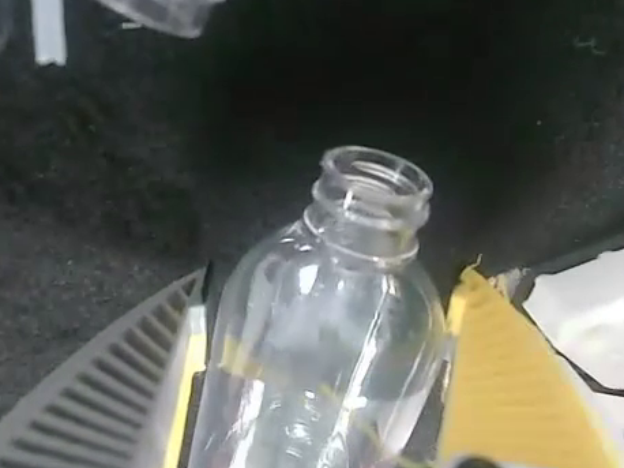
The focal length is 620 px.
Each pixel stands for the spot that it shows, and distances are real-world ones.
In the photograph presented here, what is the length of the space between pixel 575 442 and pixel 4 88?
10.8cm

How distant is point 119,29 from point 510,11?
72 mm

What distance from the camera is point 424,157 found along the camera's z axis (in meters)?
0.13

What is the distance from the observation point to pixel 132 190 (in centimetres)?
12.2

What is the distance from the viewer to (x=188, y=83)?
4.44 inches

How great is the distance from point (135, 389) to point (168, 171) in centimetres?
4.3

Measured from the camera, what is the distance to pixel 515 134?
5.16 inches

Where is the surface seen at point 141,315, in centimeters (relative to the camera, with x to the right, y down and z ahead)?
(-3.1, 1.5, 11.0)

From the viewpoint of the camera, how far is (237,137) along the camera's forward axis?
12.0 centimetres

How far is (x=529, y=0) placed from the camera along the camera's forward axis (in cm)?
11.6

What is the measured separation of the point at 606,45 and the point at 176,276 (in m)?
0.10

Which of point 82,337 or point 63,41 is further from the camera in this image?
point 82,337

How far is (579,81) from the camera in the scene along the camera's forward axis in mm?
127

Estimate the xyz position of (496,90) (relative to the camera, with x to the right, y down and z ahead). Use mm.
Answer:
(37, -29, 125)

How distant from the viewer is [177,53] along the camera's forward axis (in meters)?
0.11

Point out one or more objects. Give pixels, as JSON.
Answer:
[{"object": "bottle", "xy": [324, 333]}]
